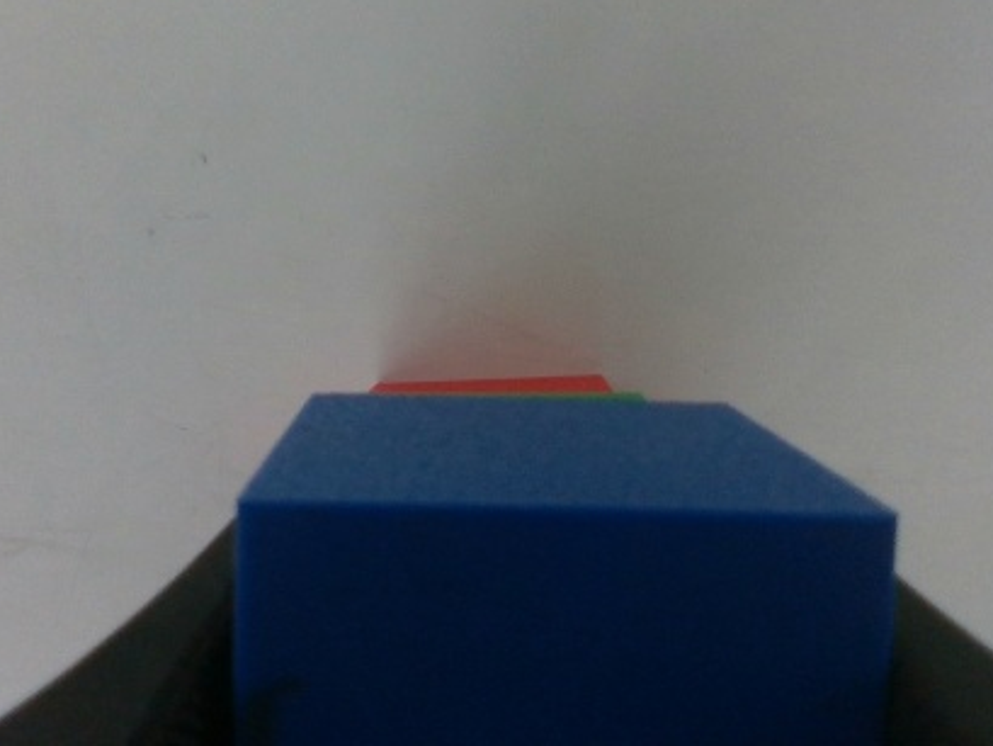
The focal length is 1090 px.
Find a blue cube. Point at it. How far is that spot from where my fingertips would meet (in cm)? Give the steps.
Where the fingertips would meet: at (517, 610), depth ≈ 11.9 cm
Blue cube: at (566, 577), depth ≈ 8.9 cm
Ahead = object depth - fingertip depth = 8.9 - 11.9 = -3.0 cm
Right of the fingertips ≈ 0.2 cm
Down from the fingertips ≈ -1.1 cm
Distance = √(ahead² + right² + down²) = √((-3.0)² + 0.2² + (-1.1)²) = 3.2 cm
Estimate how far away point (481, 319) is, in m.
0.237
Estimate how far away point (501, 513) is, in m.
0.089
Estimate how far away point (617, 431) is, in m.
0.125
